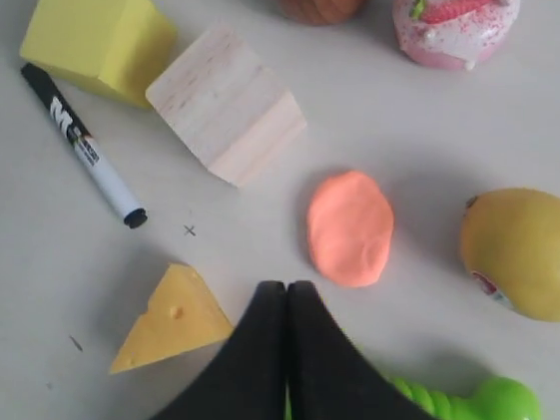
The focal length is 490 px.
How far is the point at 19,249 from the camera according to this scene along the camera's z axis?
1.175ft

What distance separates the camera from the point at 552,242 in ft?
0.72

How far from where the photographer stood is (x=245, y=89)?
26.2cm

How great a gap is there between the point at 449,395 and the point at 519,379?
0.04m

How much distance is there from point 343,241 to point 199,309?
0.09 m

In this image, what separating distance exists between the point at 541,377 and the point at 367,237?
11.5cm

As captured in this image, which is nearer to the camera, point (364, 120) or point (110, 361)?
point (364, 120)

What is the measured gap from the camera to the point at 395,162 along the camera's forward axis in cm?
29.8

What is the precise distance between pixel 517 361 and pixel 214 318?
0.17 meters

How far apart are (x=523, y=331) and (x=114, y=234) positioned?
0.849 ft

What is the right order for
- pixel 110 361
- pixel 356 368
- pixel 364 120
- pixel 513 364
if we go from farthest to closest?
pixel 110 361 → pixel 364 120 → pixel 513 364 → pixel 356 368

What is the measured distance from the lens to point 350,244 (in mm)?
291

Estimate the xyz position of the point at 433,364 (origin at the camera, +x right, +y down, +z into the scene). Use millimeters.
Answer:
(86, 86, 281)

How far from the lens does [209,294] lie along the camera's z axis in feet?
1.02

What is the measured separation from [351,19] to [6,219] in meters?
0.28

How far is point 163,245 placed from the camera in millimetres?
331

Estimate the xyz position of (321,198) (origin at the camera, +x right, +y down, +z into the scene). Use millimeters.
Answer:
(25, -7, 298)

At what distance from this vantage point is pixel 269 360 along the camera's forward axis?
0.274 feet

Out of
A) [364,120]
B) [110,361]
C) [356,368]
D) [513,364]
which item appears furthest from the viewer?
[110,361]

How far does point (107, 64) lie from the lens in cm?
29.0

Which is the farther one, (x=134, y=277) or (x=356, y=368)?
(x=134, y=277)

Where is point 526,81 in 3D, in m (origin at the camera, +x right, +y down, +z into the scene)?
(0.144, -0.075, 0.285)

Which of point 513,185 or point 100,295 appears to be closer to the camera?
point 513,185
